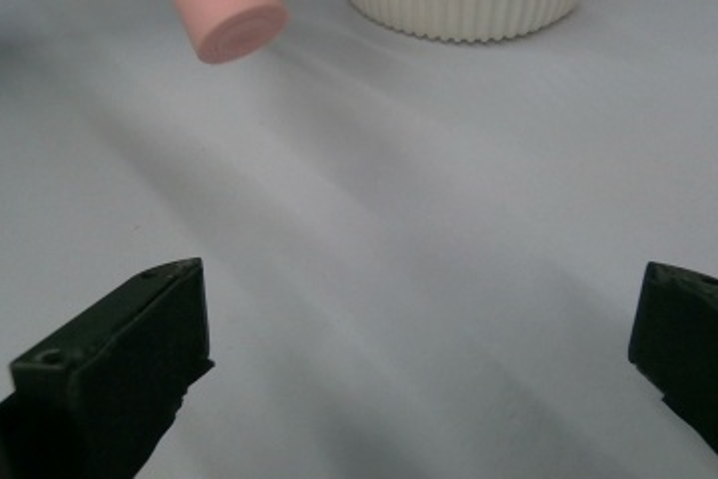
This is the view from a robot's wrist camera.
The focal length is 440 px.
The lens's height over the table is 4.8 inches.
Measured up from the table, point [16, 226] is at 0.0 inches.
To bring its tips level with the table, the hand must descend 1.2 inches.
